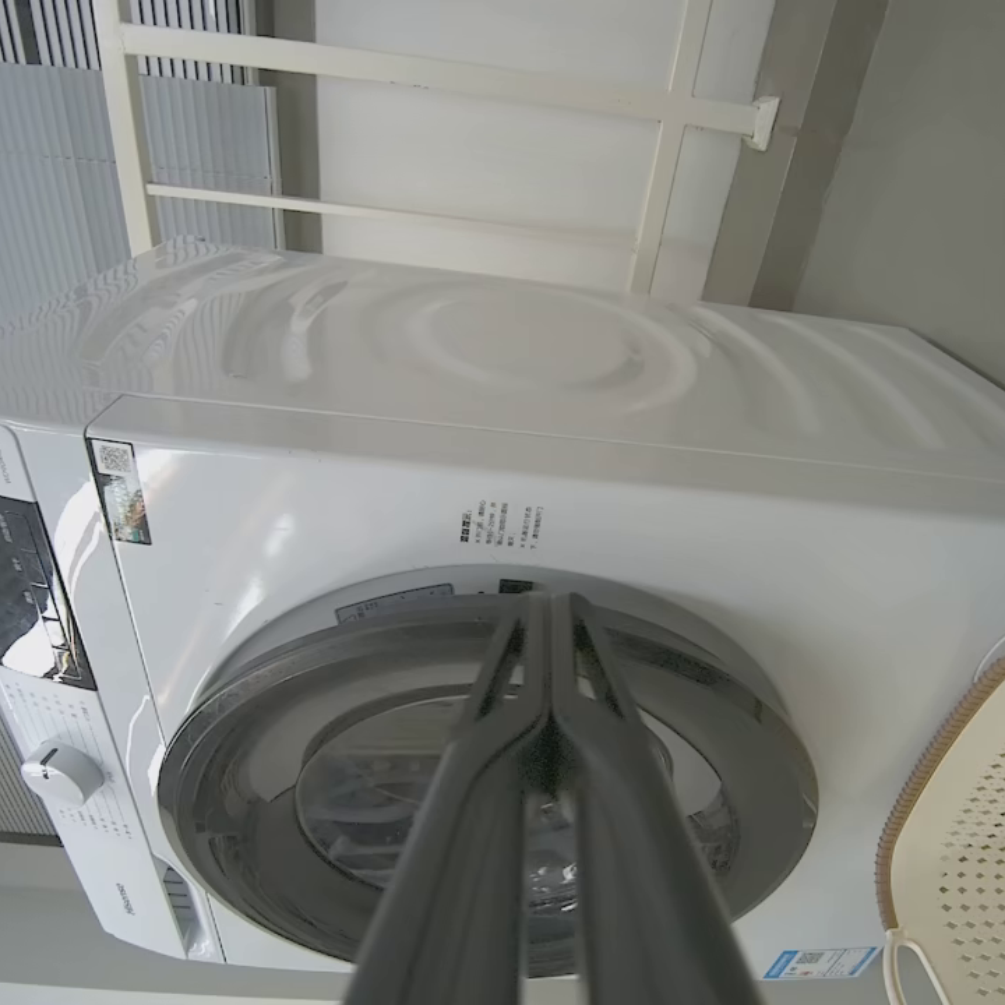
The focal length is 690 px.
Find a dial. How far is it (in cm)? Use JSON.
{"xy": [60, 773], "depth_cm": 52.3}
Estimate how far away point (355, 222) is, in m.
1.17
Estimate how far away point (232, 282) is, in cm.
61.1
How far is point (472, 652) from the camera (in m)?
0.40
